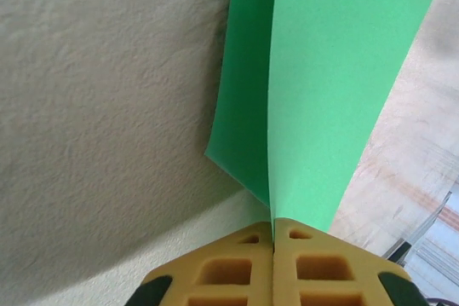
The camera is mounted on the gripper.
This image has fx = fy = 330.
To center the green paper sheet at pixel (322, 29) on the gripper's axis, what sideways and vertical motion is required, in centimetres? right 1.3; up 5.3
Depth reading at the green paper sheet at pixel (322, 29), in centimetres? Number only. 8.7
